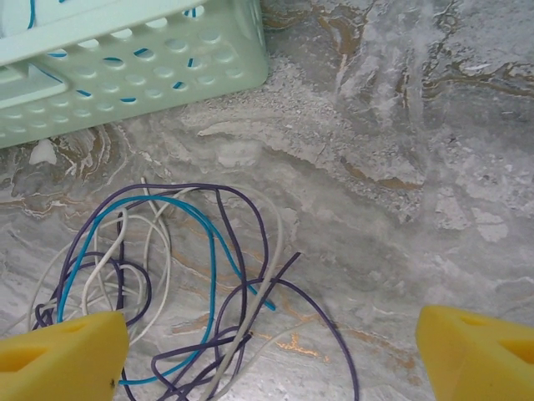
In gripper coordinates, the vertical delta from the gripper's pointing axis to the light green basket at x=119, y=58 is 6.8 centimetres up.
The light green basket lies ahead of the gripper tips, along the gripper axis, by 7.5 centimetres.
